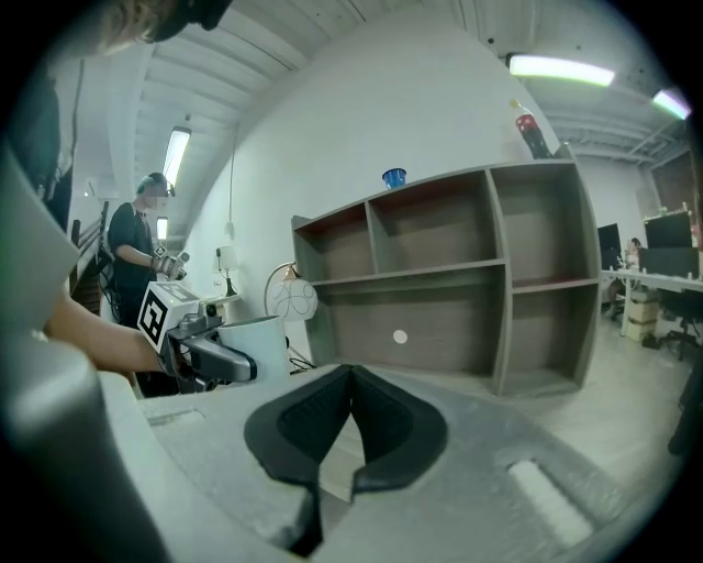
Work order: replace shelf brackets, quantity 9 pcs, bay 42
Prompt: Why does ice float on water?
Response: Ice is less dense than liquid water because water expands as it freezes.

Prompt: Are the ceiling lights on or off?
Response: On

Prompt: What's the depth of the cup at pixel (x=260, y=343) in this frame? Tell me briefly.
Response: I'd say 15.8 cm.

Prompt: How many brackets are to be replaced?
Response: 9 pcs

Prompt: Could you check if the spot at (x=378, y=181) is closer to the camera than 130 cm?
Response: yes

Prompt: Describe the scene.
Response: A wide fisheye view shows an indoor workspace with white walls and bright ceiling lights, with black gripper jaws in the foreground. A mostly empty wooden shelf unit stands in front, with a blue container and a bottle of dark liquid on top. On the left a person in dark clothes stands near a lamp, and on the right there are desks with monitors.

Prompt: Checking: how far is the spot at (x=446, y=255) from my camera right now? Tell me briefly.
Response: Maybe 45.5 cm.

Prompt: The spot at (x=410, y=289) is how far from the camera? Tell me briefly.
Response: The depth is 51.9 cm.

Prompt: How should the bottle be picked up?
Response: Grip it firmly around the body and keep it upright as you lift it.

